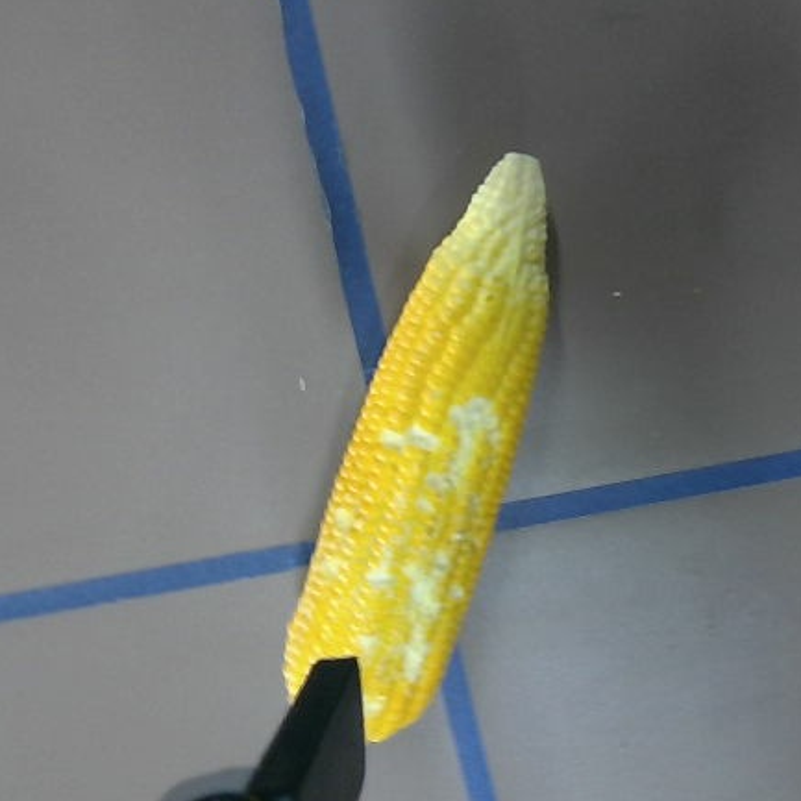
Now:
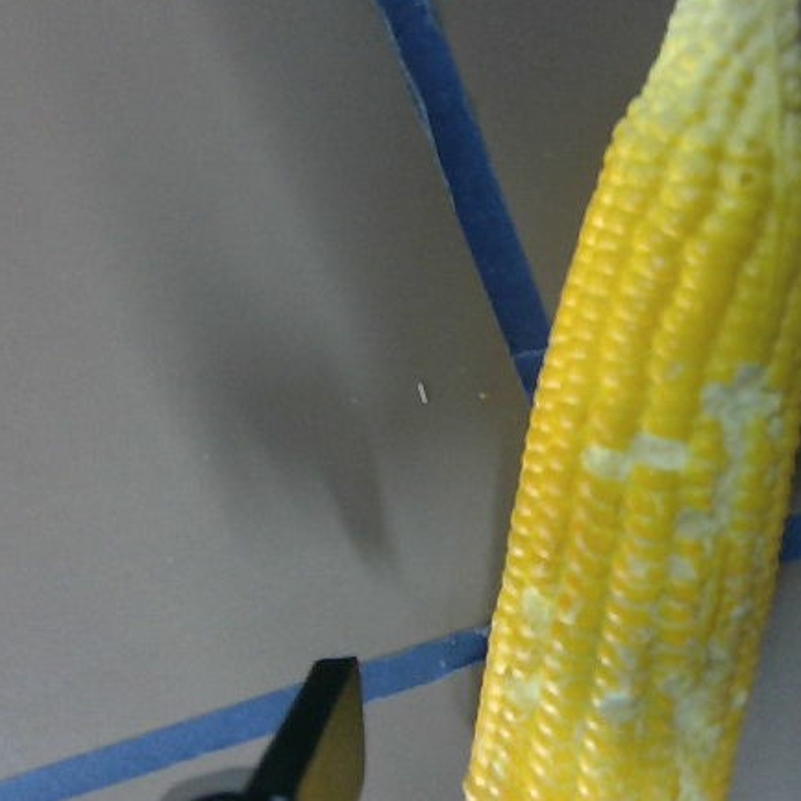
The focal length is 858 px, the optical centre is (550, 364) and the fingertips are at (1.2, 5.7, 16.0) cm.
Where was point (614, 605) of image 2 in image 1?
[384, 521]
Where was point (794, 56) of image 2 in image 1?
[536, 231]
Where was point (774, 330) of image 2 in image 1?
[497, 383]
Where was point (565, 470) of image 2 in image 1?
[370, 442]
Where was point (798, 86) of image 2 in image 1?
[535, 248]
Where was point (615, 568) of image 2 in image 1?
[388, 500]
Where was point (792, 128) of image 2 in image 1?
[526, 272]
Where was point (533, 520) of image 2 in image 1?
[350, 469]
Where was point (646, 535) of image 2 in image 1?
[407, 484]
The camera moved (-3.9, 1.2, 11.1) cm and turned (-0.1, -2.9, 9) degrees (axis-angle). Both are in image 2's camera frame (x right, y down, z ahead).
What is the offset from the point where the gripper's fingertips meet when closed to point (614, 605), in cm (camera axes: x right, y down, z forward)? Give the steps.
Match in image 1: (384, 521)
Lens distortion: small
With the camera's turn undone = (384, 521) rotated by (0.1, 2.9, -9) degrees = (455, 539)
Shift in x = 455 - 614 = -159 px
Pixels from centre = 455 - 550 = -95 px
Depth = (focal length * move right - pixels from centre * move ahead) / shift = (858 * (-3.9) - (-95) * 11.1) / (-159) = (-3346.2 - (-1054.5)) / (-159) = -2291.7 / (-159) = 14.4 cm
Right of the camera = (x - centre x) * depth / focal length = (614 - 550) * 14.4 / 858 = 1.1 cm
Down from the camera = (y - centre y) * depth / focal length = (605 - 364) * 14.4 / 858 = 4.0 cm
Offset = (right, down, depth) - fingertips = (1.1, 4.0, 14.4) - (1.2, 5.7, 16.0) = (-0.1, -1.7, -1.6) cm
Between the fingers? no
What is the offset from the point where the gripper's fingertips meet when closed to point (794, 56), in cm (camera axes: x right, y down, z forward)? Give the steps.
Match in image 1: (536, 231)
Lens distortion: small
With the camera's turn undone = (536, 231) rotated by (0.1, 2.9, -9) degrees = (559, 230)
Shift in x = 559 - 794 = -235 px
Pixels from centre = 559 - 550 = 9 px
Depth = (focal length * move right - pixels from centre * move ahead) / shift = (858 * (-3.9) - 9 * 11.1) / (-235) = (-3346.2 - 99.9) / (-235) = -3446.1 / (-235) = 14.7 cm
Right of the camera = (x - centre x) * depth / focal length = (794 - 550) * 14.7 / 858 = 4.2 cm
Down from the camera = (y - centre y) * depth / focal length = (56 - 364) * 14.7 / 858 = -5.3 cm
Offset = (right, down, depth) - fingertips = (4.2, -5.3, 14.7) - (1.2, 5.7, 16.0) = (3.0, -11.0, -1.3) cm
Between the fingers? no
